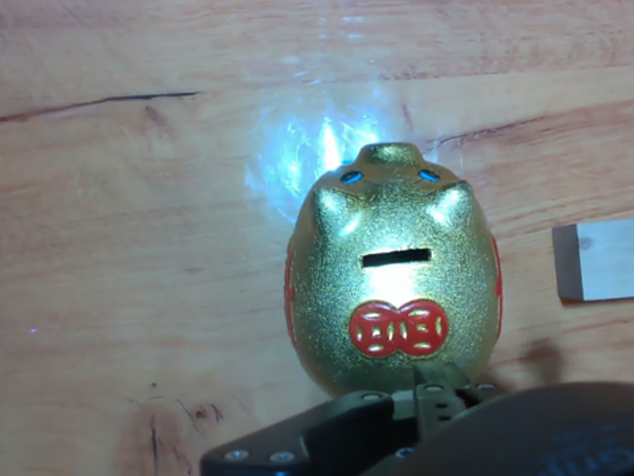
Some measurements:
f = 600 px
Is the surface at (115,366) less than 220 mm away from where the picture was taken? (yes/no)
no

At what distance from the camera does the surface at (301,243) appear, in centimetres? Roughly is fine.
The surface at (301,243) sits about 34 cm away.

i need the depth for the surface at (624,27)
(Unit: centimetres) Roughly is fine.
42 cm or so.

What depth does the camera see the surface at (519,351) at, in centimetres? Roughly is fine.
Looks like 42 cm.

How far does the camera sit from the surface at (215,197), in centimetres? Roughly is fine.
It's 43 cm away.

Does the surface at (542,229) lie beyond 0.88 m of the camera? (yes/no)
no

